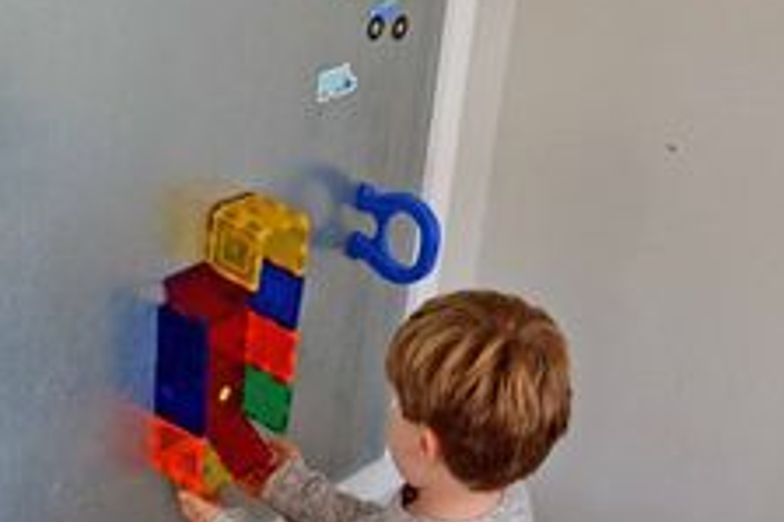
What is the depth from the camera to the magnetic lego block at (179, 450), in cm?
197.8
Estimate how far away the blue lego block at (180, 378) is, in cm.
193.4
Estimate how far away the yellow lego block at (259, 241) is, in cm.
194.4
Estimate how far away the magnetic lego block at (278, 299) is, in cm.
197.3
